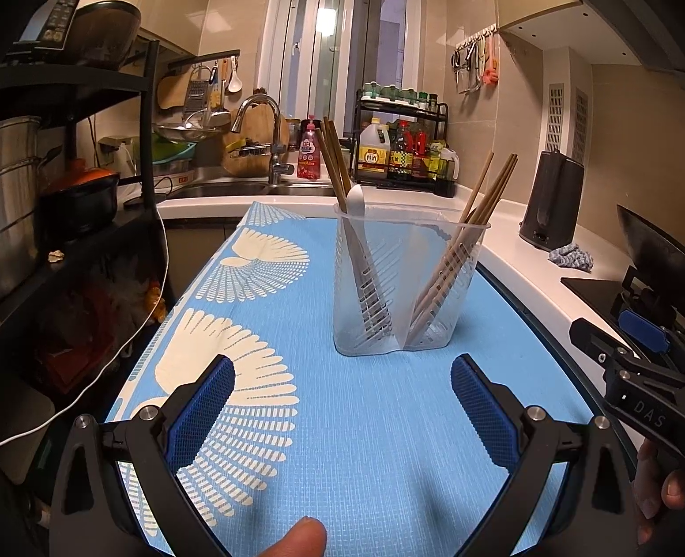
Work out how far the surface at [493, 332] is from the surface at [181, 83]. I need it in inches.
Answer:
60.0 in
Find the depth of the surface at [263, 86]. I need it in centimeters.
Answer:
104.7 cm
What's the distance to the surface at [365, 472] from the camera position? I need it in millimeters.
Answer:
170 mm
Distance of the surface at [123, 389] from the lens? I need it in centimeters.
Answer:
18.5 cm
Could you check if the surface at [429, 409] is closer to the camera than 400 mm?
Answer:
yes
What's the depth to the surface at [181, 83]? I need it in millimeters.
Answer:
882 mm
